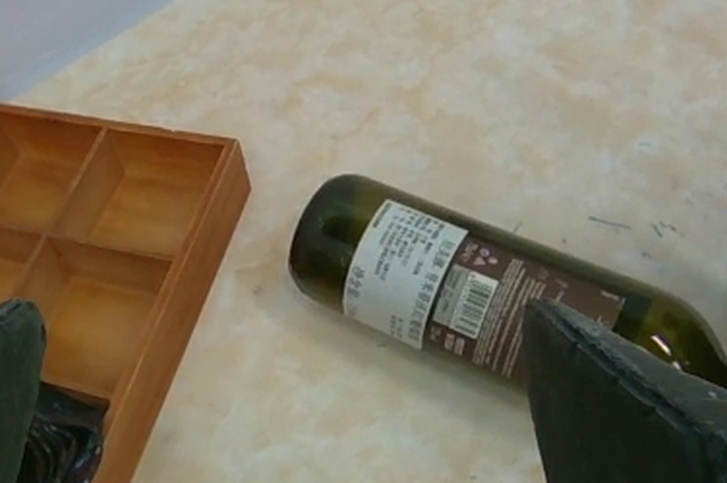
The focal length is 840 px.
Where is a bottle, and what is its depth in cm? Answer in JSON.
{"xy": [420, 271], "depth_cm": 40.1}
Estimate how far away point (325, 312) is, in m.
0.48
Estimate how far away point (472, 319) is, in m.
0.39
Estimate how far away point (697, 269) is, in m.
0.46
